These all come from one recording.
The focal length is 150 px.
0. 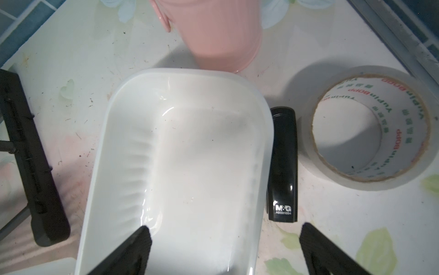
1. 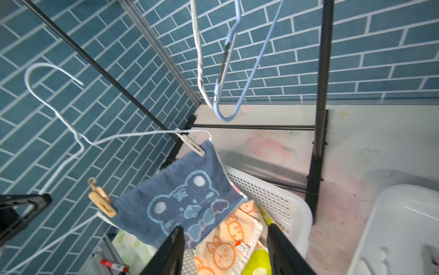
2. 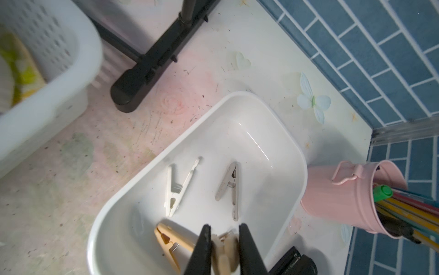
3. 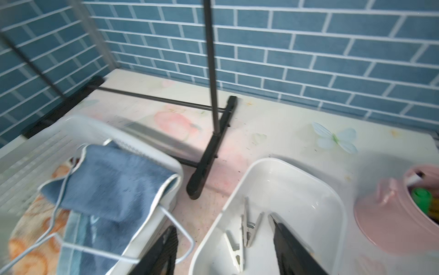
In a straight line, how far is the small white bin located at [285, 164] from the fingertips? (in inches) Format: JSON {"value_in": 9.3}
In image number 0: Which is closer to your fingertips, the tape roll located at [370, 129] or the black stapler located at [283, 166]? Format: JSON {"value": "black stapler"}
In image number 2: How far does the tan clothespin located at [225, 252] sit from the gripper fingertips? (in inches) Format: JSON {"value_in": 0.6}
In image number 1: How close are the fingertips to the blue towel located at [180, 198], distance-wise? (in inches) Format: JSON {"value_in": 10.8}
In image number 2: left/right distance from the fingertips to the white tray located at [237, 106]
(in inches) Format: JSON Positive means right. {"right_in": 0.9}
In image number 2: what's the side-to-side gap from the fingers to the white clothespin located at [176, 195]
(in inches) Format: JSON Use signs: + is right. {"right_in": -2.4}
